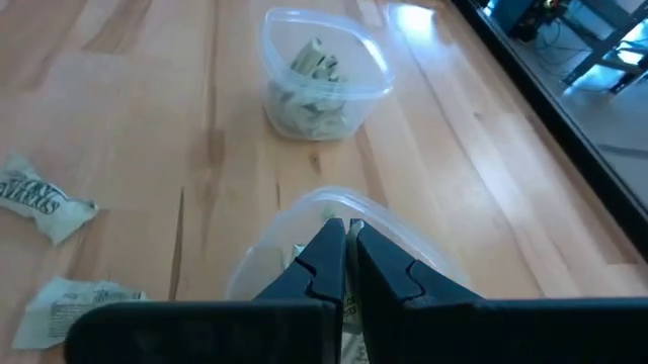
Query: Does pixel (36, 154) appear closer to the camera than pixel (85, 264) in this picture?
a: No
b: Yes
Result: a
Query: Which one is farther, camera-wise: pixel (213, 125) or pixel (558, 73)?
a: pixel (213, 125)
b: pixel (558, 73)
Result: b
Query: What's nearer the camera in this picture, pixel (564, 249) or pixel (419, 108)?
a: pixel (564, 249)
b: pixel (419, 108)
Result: a
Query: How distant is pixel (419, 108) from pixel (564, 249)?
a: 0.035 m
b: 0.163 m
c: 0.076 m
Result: b
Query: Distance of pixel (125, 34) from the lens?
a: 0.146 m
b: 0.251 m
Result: b
